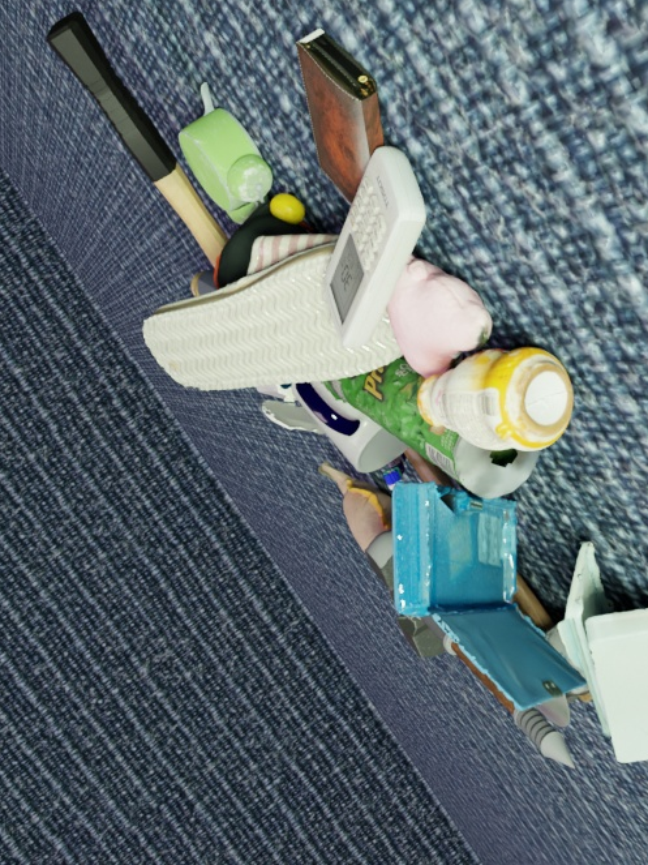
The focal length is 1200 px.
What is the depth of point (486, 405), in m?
0.721
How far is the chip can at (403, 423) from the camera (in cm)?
90.0
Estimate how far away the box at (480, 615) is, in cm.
86.7
